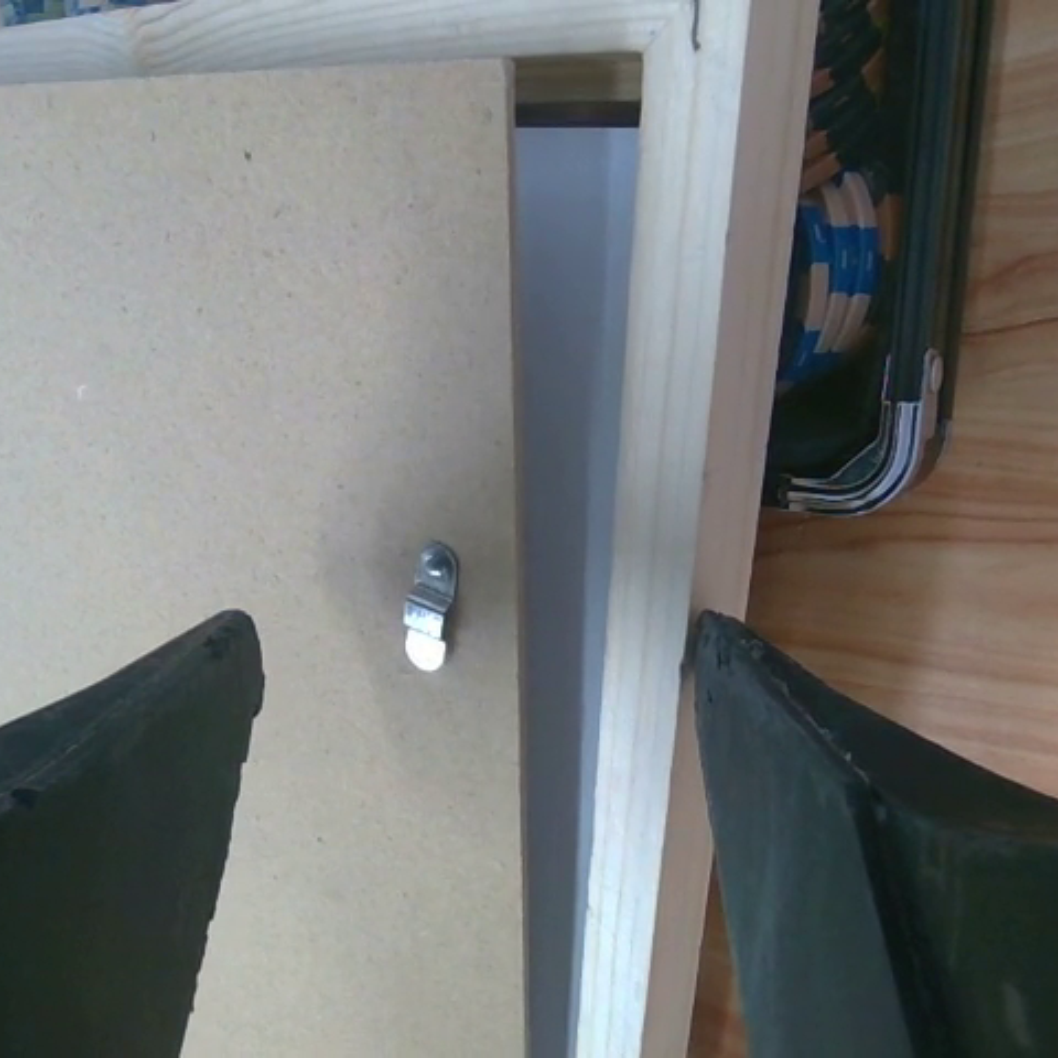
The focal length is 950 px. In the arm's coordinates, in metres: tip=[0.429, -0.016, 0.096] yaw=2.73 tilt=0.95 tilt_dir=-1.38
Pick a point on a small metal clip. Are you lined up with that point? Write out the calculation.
Small metal clip: pixel (437, 571)
Going straight down, the gripper lands at: (514, 621)
Offset right in the picture ≈ -0.014 m
Offset up in the picture ≈ 0.008 m
Picture right, in the arm's axes = (cos(yaw), sin(yaw)) = (cos(2.73), sin(2.73)) = (-0.916, 0.400)
Picture up, in the arm's axes = (-sin(yaw), cos(yaw)) = (-0.400, -0.916)
Move = offset right × picture right + offset up × picture up = -0.014 × (-0.916, 0.400) + 0.008 × (-0.400, -0.916) = (0.010, -0.013) m
Goal = tip + move = (0.429, -0.016) + (0.010, -0.013) = (0.439, -0.029) m
Length of the move = √(0.010² + (-0.013)²) = 0.016 m
Lined up (within 0.02 m)? 0.016 < 0.02, so yes
